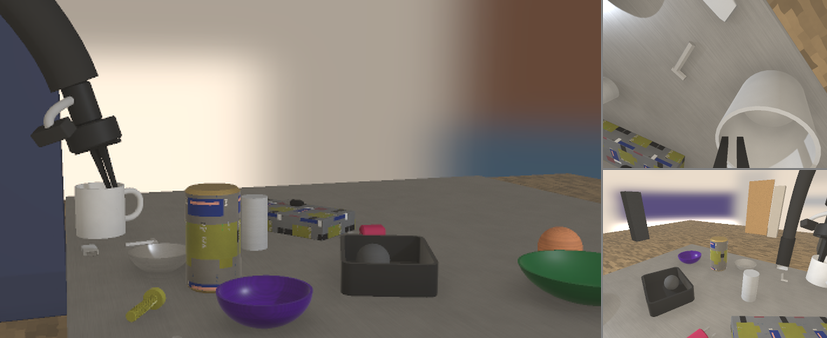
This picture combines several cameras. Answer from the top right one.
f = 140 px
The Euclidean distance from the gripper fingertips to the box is 0.24 m.
